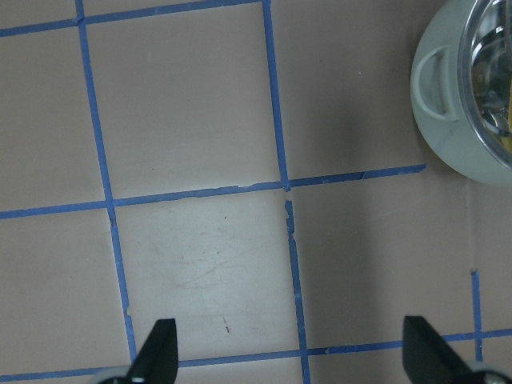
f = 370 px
how far to the lid from gripper tips in each direction
A) left: 24.5 cm, up: 19.6 cm and forward: 27.7 cm B) right: 24.5 cm, down: 19.6 cm and forward: 27.7 cm C) right: 24.5 cm, up: 19.6 cm and forward: 27.7 cm D) left: 24.5 cm, down: 19.6 cm and forward: 27.7 cm
Answer:
C
